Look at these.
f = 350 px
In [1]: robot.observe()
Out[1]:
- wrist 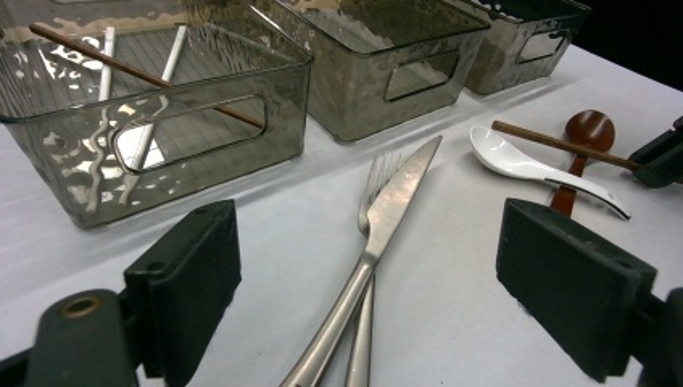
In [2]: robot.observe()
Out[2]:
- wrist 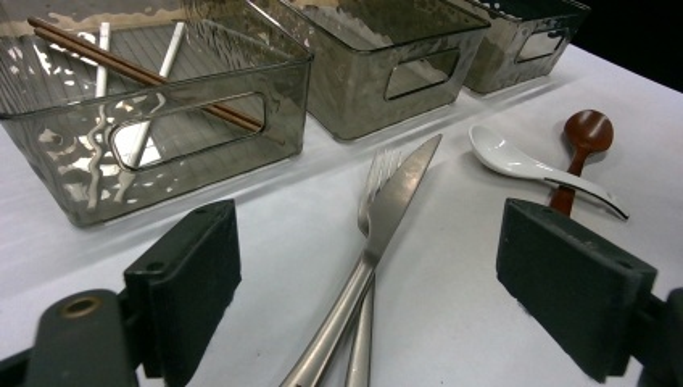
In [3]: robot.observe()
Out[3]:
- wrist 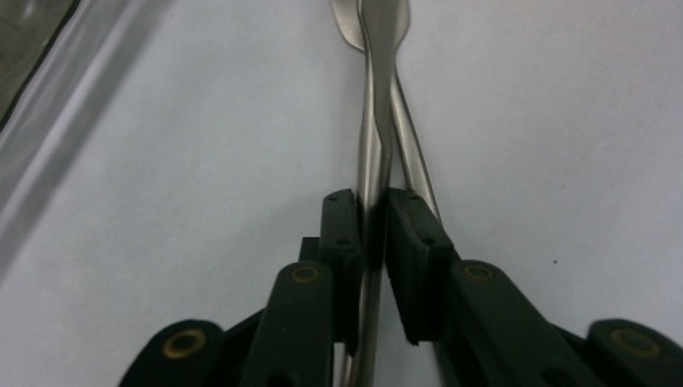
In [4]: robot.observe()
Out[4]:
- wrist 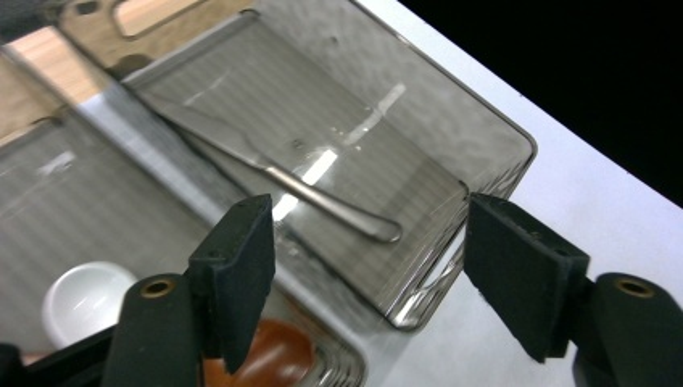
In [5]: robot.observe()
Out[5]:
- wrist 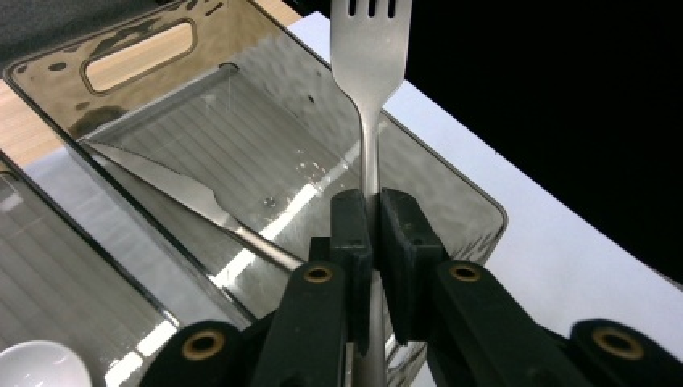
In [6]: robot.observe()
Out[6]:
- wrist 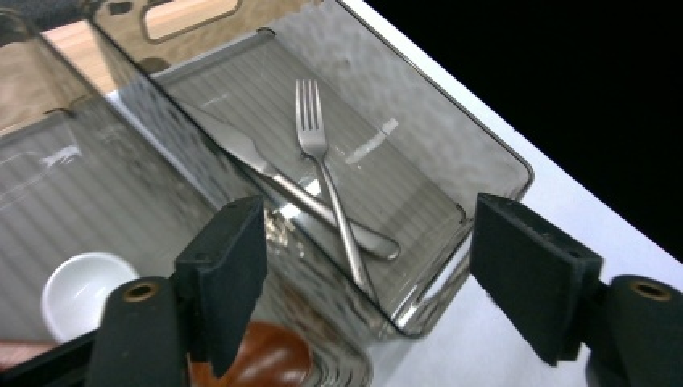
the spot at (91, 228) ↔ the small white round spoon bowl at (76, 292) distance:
5 cm
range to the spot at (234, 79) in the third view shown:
11 cm
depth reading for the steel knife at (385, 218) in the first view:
21 cm
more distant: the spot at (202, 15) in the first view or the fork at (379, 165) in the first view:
the spot at (202, 15) in the first view
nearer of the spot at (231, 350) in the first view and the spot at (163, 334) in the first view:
the spot at (163, 334) in the first view
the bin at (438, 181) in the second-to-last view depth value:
25 cm
